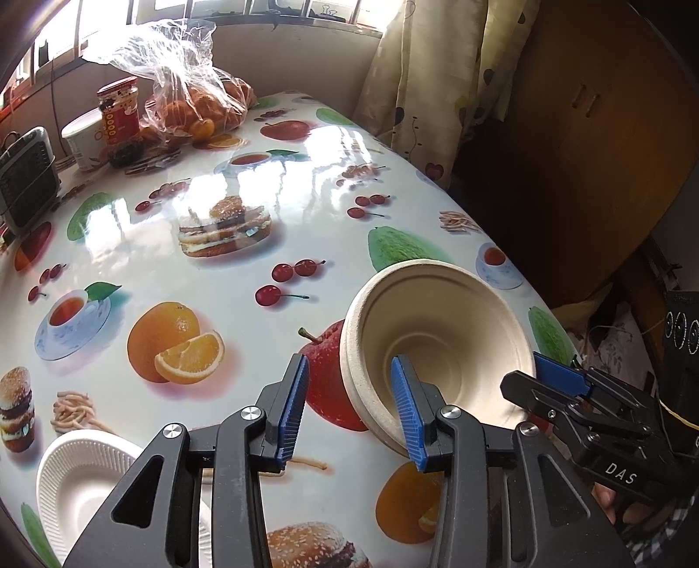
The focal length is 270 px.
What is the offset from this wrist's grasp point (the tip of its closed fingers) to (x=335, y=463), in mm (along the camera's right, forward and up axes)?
(-7, 16, -73)

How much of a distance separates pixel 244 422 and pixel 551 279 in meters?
1.007

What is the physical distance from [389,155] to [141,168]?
37.3 centimetres

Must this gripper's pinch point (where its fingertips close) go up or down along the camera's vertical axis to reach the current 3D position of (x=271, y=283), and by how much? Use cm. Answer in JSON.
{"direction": "up", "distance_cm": 4.3}

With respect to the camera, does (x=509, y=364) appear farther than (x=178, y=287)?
No

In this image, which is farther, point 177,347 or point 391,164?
point 391,164

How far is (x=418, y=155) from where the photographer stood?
0.518 metres

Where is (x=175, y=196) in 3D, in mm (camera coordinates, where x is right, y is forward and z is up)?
(-195, 245, 109)

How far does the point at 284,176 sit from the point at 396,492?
1.099ft

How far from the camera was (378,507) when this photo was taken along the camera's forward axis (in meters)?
0.132

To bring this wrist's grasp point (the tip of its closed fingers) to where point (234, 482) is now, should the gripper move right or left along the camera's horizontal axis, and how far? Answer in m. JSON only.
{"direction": "left", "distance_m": 0.026}

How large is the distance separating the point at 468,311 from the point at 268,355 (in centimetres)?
14.4

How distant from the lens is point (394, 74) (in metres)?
0.513

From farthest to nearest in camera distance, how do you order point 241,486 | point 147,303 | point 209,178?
1. point 209,178
2. point 147,303
3. point 241,486

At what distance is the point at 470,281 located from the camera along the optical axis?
0.171 meters

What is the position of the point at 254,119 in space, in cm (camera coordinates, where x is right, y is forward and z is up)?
(-17.1, 39.5, 31.7)

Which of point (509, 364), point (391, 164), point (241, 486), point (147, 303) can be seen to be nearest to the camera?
point (241, 486)

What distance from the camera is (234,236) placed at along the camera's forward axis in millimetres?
230

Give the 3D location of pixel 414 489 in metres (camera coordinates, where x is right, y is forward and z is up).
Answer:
(0.045, 0.143, -0.133)

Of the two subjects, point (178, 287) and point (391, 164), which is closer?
point (178, 287)

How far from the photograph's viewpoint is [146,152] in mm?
289

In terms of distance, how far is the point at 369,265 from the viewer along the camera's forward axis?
9.65 inches

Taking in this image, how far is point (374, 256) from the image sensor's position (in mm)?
253

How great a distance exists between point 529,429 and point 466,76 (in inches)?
23.94

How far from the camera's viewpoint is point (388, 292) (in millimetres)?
165

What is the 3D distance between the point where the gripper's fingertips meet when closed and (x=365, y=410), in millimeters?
26
